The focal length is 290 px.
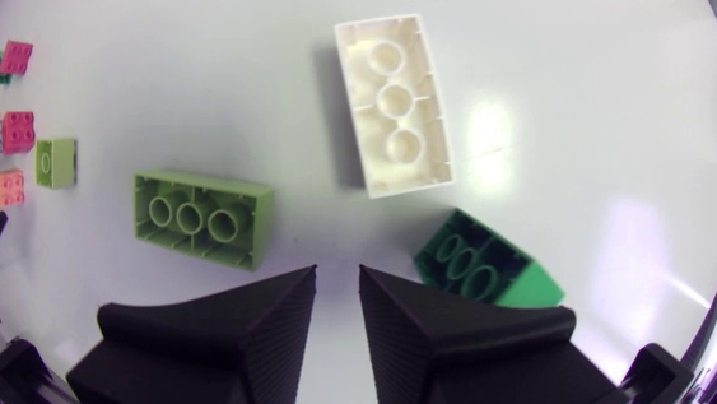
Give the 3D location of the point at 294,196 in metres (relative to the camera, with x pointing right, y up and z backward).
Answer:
(-0.027, 0.002, -0.121)

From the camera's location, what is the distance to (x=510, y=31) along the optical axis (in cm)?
10.6

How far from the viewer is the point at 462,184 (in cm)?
12.0

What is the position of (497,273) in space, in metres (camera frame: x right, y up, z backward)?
(0.042, -0.021, -0.079)

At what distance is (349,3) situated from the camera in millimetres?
106

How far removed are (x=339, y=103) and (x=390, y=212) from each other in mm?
50

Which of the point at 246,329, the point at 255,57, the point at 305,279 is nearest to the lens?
the point at 246,329

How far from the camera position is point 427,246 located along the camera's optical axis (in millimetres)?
124

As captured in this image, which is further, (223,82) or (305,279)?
(223,82)

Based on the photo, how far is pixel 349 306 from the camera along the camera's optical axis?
131 mm

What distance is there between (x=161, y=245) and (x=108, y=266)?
0.082m

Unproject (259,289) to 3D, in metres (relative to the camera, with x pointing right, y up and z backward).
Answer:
(-0.026, -0.023, -0.070)

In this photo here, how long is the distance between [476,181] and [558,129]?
0.176 ft

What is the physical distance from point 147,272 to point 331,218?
0.374 feet

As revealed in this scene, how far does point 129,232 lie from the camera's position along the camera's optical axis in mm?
126

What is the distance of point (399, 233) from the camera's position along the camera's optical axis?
4.87 inches

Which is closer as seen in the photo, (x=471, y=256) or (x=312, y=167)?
(x=471, y=256)

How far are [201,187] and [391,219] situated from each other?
0.080 metres

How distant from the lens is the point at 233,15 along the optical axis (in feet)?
0.348

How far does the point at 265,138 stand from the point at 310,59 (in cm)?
3.9

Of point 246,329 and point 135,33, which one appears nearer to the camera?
point 246,329

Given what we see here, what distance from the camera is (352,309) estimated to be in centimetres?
13.1

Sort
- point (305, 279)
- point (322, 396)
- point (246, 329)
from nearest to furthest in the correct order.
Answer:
point (246, 329) < point (305, 279) < point (322, 396)
